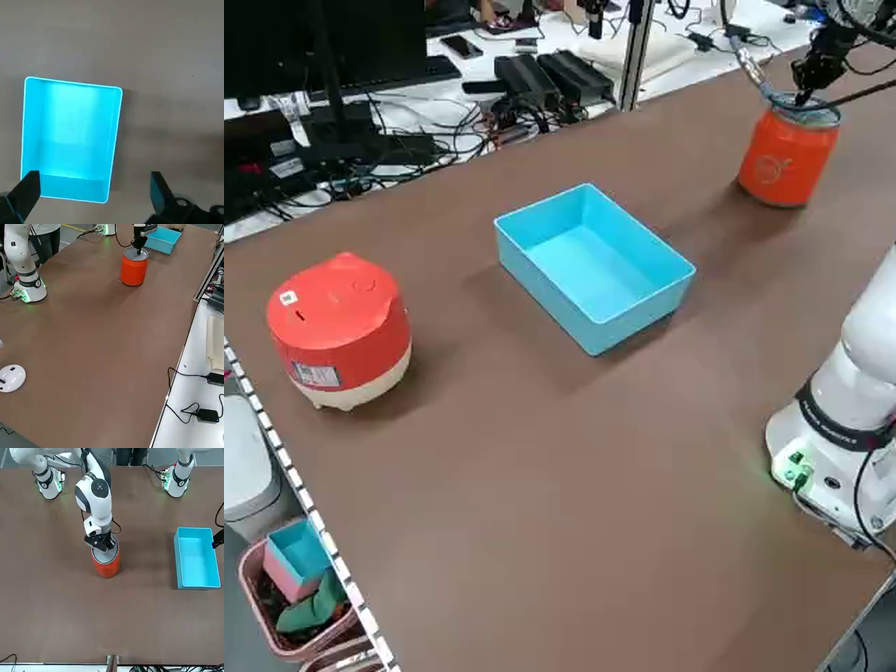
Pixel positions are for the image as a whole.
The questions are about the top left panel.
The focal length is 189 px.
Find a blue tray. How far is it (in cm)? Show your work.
Position in the image: (71, 140)
Opposite edges: (61, 198), (74, 82)
Apparent span = sqrt((74 - 61)**2 + (198 - 82)**2) = 117 px
Real span ~ 33.1 cm
Depth = focal length * real span / apparent span = 189 * 33.1 / 117 = 53.5 cm
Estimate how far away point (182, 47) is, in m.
0.542
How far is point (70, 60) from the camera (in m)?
0.546
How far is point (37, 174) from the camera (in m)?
0.137
